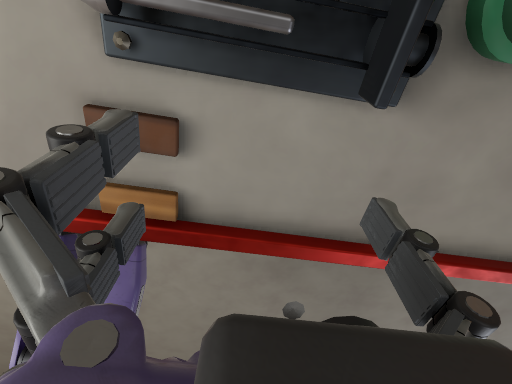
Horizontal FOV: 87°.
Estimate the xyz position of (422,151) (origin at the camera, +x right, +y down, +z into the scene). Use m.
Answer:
(0.202, -0.049, 0.327)

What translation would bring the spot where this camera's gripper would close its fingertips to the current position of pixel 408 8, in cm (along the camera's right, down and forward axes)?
(10.7, -13.1, 3.7)

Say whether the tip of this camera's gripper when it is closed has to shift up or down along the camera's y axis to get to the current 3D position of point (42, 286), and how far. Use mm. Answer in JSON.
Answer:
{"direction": "down", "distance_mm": 16}

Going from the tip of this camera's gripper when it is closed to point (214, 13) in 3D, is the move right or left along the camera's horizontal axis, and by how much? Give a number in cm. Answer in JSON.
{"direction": "left", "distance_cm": 3.4}

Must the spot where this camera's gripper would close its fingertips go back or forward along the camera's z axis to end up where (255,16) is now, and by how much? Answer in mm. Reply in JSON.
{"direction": "forward", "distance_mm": 58}

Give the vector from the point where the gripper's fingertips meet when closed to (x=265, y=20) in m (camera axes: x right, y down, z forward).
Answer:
(0.006, -0.137, 0.059)

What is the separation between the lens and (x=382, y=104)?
0.720 ft

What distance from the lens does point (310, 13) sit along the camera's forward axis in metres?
0.239

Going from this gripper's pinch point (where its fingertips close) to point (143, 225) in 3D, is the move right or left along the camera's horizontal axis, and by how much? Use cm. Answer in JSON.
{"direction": "left", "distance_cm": 6.8}

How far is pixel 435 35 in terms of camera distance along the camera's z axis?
0.717ft

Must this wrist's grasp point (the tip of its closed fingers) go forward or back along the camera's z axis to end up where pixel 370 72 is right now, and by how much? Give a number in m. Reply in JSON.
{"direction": "forward", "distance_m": 0.081}

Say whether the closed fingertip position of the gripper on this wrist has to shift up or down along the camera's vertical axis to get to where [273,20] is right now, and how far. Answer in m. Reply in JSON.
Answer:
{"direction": "up", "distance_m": 0.137}

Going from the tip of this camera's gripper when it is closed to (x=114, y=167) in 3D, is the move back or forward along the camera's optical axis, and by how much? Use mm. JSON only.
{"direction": "back", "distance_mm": 41}

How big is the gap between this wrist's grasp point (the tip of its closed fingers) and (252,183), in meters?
0.198

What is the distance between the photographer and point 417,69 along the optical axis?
0.772ft

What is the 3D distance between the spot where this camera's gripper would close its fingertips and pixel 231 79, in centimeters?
17.6

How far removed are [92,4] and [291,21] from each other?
15.5 cm

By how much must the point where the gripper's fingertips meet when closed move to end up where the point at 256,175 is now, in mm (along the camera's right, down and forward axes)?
(-1, -23, 191)
